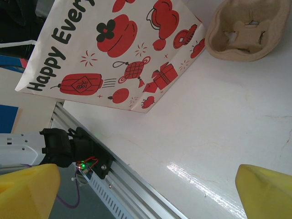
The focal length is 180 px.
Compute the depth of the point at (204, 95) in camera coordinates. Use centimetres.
about 33.6 centimetres
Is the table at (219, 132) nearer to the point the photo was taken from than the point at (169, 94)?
yep
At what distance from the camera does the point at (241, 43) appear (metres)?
about 0.299 metres
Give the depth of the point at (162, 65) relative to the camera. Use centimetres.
about 32.0 centimetres
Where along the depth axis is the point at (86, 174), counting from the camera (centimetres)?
about 53.3 centimetres
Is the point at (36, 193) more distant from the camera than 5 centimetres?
yep
